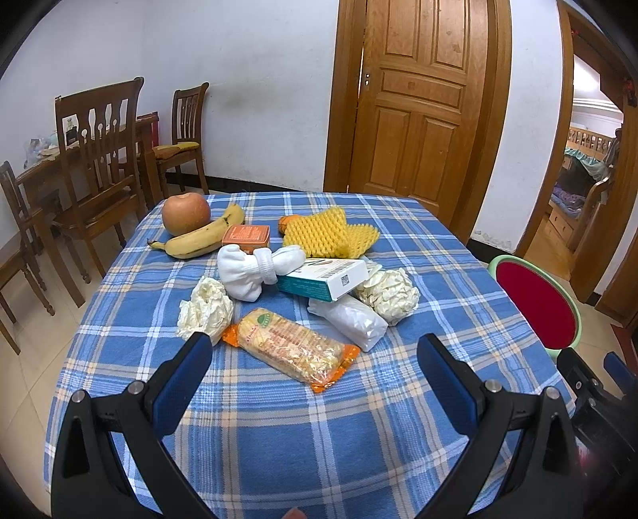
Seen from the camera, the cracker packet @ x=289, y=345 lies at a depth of 183 millimeters.
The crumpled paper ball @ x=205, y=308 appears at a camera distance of 179 millimeters.
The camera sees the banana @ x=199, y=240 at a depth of 278 millimeters.
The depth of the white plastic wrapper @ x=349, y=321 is 199 millimeters.
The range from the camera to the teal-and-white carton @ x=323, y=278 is 197 millimeters.
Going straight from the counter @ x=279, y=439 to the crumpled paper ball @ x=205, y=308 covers 115 millimeters.
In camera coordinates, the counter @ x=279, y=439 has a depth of 139 millimeters.
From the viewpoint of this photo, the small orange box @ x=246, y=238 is 254 millimeters away.
